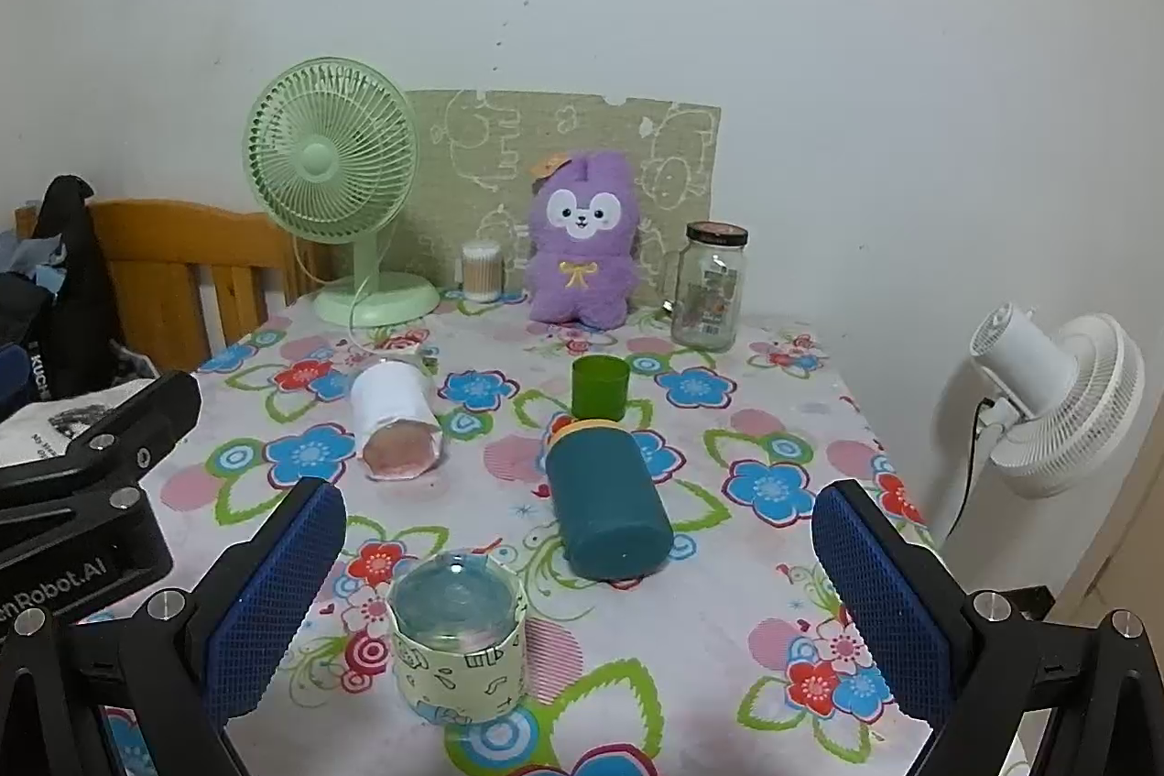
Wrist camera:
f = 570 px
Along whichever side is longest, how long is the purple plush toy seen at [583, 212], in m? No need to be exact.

~0.22 metres.

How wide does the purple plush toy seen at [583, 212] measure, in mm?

~130 millimetres.

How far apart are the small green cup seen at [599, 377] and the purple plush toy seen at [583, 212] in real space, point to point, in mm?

~258 millimetres.

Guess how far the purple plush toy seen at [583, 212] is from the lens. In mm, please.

~693 millimetres.

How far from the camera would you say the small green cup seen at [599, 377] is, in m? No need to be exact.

~0.52 metres.

